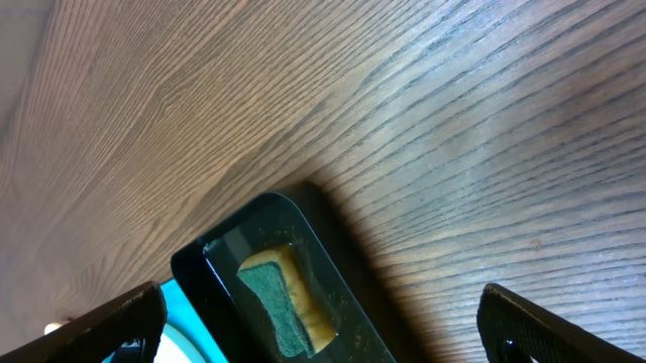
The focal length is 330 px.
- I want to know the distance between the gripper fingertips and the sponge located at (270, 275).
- ~18.5 cm
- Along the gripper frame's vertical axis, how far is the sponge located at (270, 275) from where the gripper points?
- 11.3 cm down
